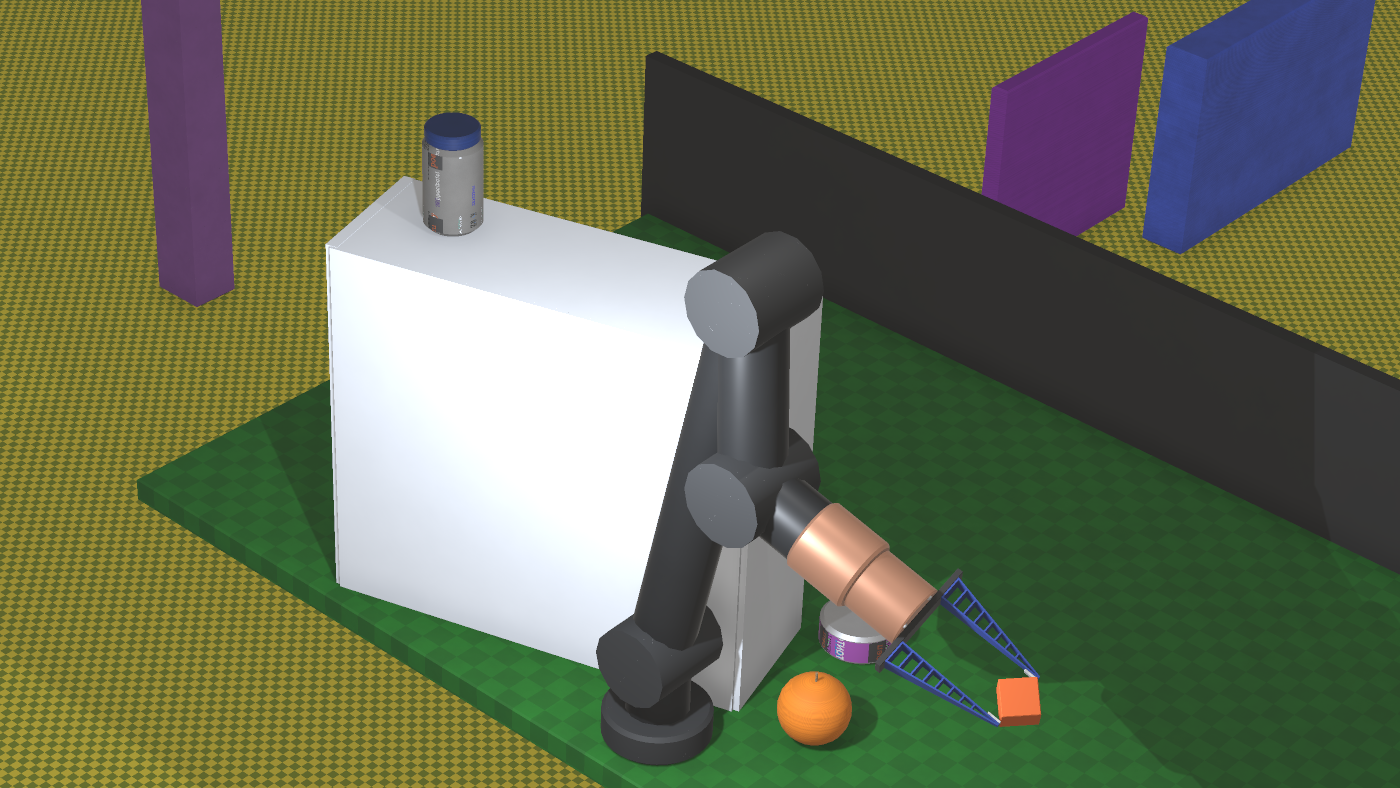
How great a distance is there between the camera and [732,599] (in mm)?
3170

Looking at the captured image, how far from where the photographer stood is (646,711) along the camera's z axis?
3.159 metres

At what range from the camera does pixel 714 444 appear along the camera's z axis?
2.937 metres

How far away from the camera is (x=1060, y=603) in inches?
134.55

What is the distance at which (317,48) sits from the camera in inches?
250.61

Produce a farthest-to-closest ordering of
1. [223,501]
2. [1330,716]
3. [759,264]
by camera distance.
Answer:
[223,501], [1330,716], [759,264]

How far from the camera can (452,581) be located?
10.901 feet

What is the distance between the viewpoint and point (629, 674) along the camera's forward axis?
312.7 centimetres

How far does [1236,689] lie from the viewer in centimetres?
330.4

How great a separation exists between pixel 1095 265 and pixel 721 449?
843 millimetres

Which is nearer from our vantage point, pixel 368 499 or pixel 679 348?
pixel 679 348

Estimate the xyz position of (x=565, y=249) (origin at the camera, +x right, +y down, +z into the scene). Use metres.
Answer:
(-0.133, -0.143, 3.184)

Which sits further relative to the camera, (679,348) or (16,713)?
(16,713)

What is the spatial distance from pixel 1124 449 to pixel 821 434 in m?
0.347

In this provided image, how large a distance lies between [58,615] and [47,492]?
326mm

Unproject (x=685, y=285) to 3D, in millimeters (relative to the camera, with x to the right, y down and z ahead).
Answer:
(-14, -106, 3135)

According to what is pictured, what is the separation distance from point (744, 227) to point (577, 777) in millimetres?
954
